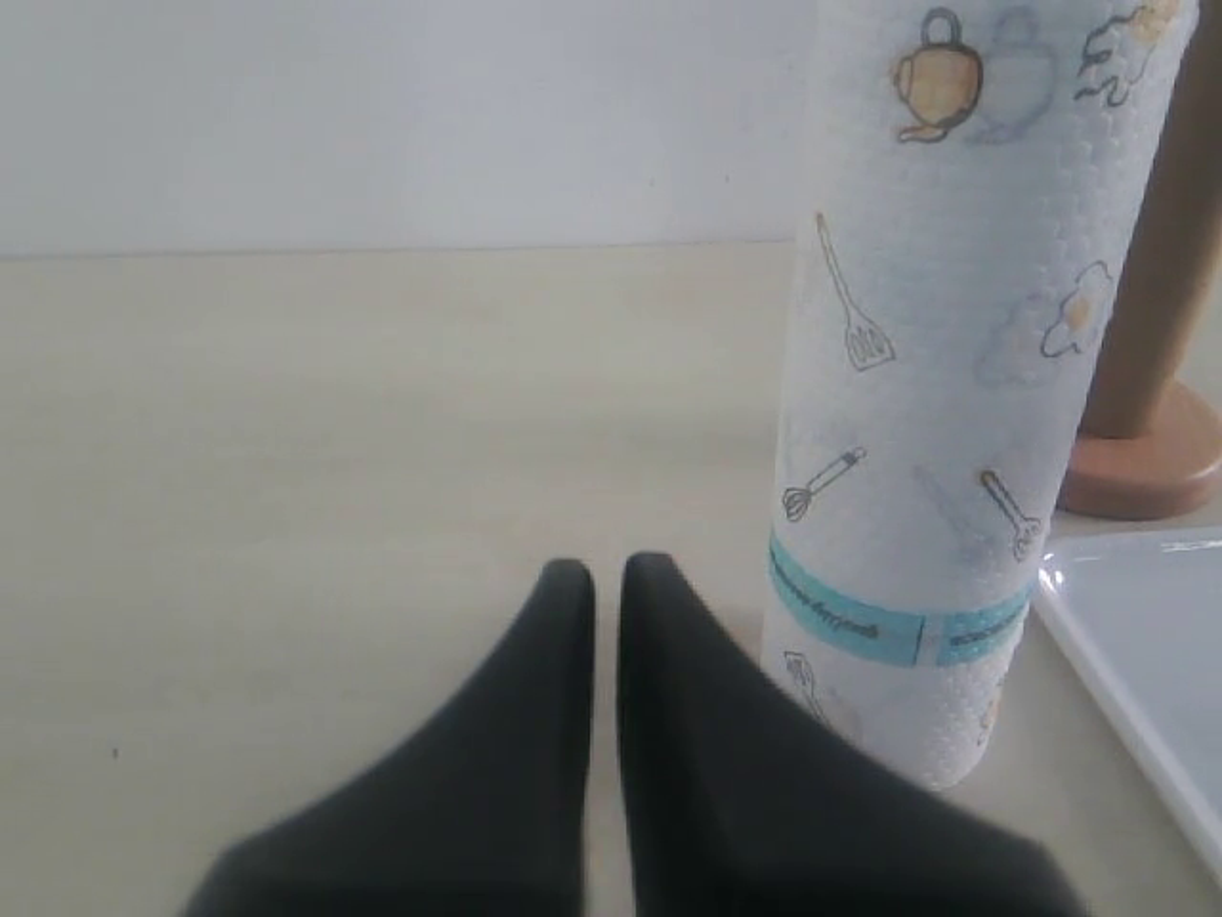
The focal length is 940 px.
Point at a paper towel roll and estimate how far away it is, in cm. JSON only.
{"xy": [986, 132], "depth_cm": 19.2}
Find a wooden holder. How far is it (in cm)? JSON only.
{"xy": [1148, 453], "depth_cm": 42.4}
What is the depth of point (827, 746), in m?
0.073
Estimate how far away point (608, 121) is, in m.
0.621
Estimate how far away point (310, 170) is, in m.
0.624
